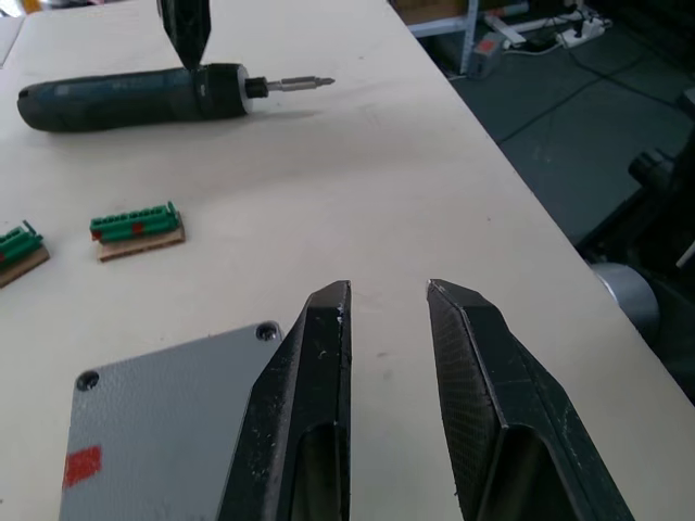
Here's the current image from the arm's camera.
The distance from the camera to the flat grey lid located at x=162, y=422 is 5 inches.
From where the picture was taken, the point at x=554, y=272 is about 9 inches away.
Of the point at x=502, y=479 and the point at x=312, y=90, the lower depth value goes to the point at x=502, y=479.
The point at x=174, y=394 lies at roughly 6 inches from the camera.
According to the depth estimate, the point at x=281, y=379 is 3 inches from the camera.
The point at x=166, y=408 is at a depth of 5 inches.
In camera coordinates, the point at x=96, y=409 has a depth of 5 inches.
